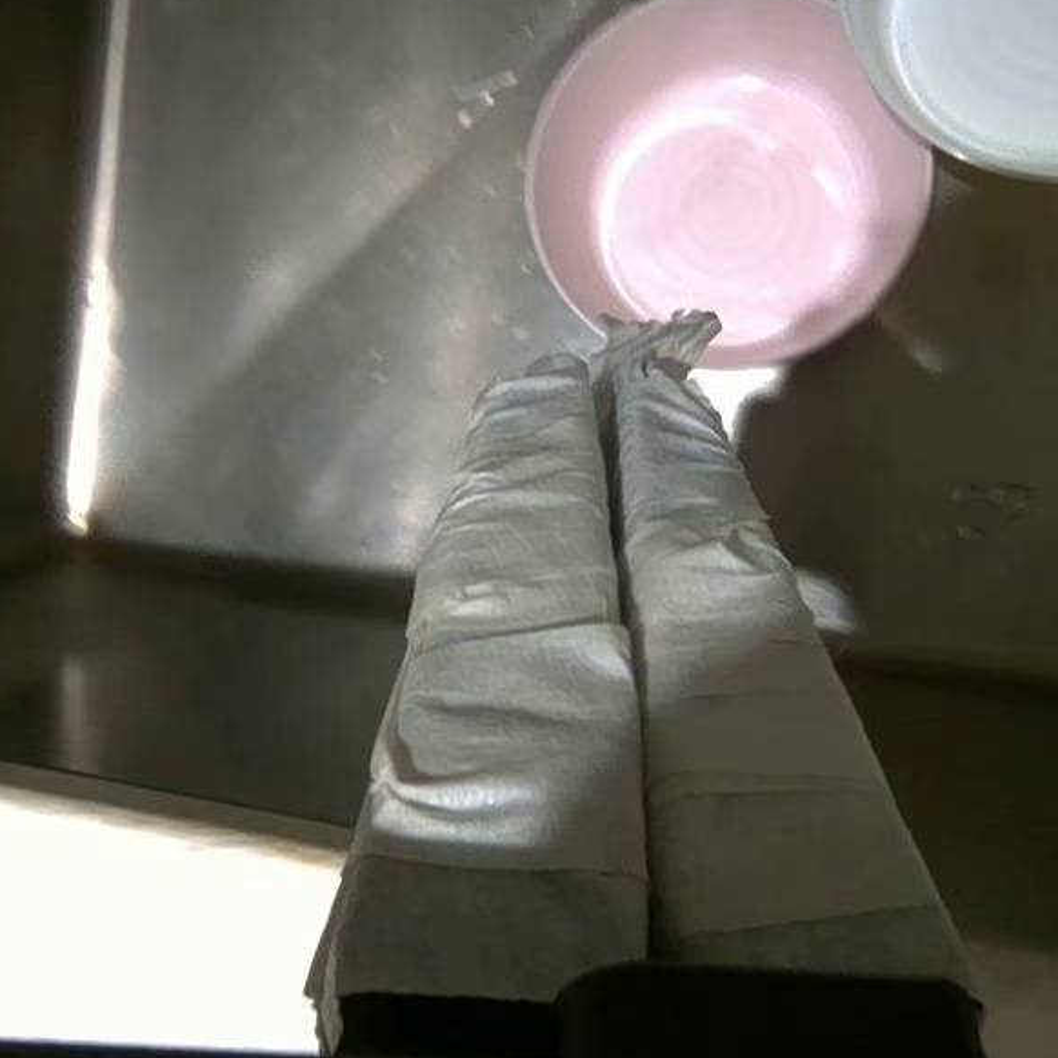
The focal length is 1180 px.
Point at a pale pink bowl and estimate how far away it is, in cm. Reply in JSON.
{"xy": [731, 169], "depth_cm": 37.2}
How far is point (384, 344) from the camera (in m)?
0.41
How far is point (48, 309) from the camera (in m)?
0.42
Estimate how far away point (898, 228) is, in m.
0.35
